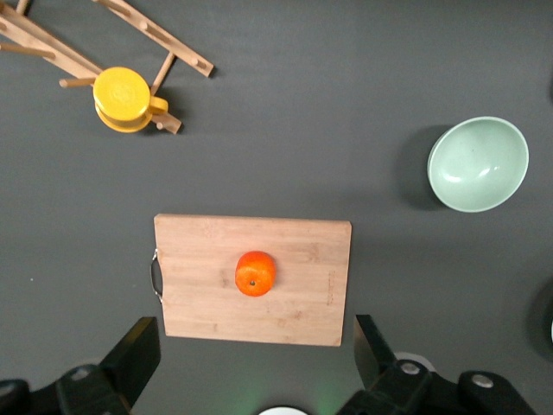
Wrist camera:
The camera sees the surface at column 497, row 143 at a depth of 19.0 inches.
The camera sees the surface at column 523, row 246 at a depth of 21.6 inches.
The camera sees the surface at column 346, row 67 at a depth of 19.2 inches.
